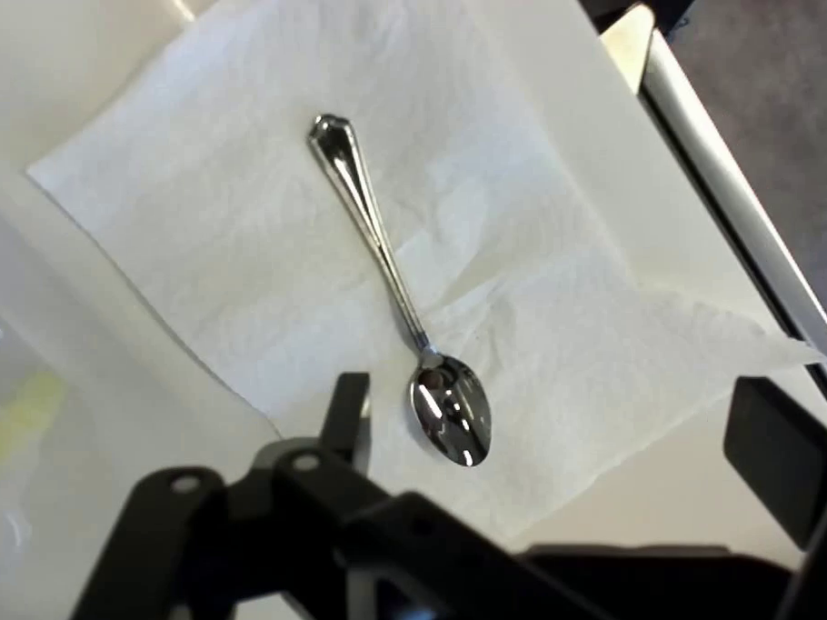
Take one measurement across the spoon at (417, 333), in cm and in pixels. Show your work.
Physical size ≈ 17.7 cm
Edge pixels: (317, 116), (477, 464)
Size in pixels = √((477 - 317)² + (464 - 116)²) = 383 px
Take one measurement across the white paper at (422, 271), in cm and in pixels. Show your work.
Physical size ≈ 27.8 cm
Edge pixels: (184, 34), (615, 463)
Size in pixels = √((615 - 184)² + (463 - 34)²) = 608 px
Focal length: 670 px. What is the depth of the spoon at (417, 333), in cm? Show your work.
Distance from the camera = focal length × physical size / size in pixels = 670 × 17.7 / 383 = 31.0 cm
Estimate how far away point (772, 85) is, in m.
1.138
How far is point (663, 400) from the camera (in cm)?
33.4
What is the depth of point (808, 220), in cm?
122.1
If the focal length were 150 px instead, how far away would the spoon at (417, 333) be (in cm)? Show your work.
Distance from the camera = focal length × physical size / size in pixels = 150 × 17.7 / 383 = 6.9 cm
